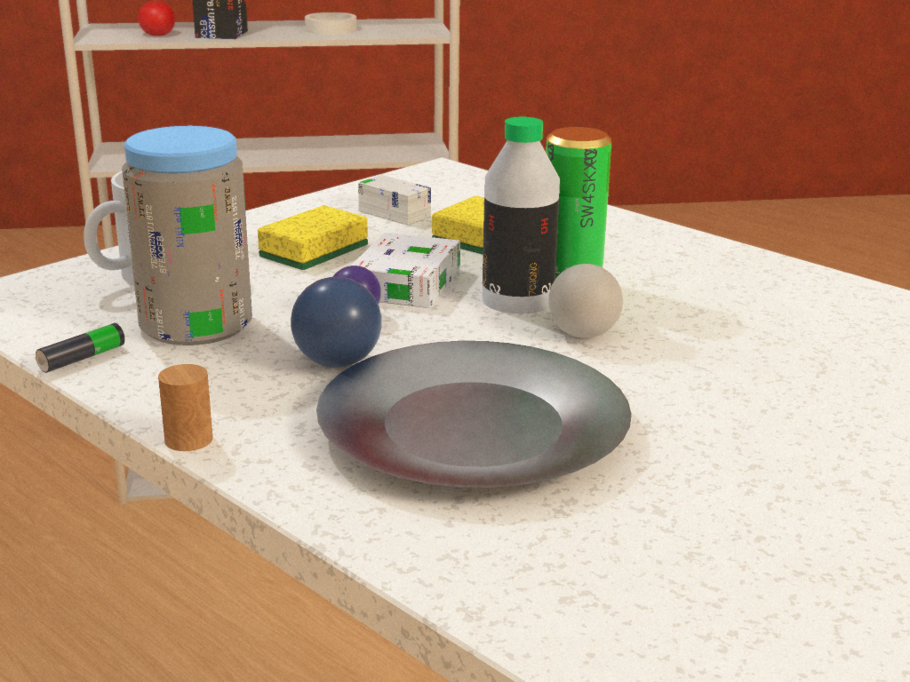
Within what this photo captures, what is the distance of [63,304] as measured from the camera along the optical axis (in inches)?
39.58

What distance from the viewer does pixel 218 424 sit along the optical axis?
82.0 centimetres

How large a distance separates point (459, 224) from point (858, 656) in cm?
61.3

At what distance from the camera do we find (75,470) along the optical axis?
100.51 inches

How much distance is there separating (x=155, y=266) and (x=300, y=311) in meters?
0.12

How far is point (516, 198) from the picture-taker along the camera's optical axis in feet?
3.14

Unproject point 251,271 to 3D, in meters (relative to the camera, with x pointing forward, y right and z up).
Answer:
(1.077, -0.180, 0.062)

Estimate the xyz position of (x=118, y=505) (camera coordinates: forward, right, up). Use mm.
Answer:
(2429, -670, -328)

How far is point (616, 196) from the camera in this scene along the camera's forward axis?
418.8 cm

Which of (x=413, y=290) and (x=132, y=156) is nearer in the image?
(x=132, y=156)

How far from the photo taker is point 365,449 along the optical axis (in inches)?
30.07

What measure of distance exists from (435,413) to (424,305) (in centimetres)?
19.3

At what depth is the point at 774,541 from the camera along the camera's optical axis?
0.70 metres

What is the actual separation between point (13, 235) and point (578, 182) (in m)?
3.25

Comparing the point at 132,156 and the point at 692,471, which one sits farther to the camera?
the point at 132,156

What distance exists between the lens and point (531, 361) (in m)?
0.88

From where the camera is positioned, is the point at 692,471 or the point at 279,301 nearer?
the point at 692,471

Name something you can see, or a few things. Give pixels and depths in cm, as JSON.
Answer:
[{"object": "plate", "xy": [474, 414], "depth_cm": 82.8}]
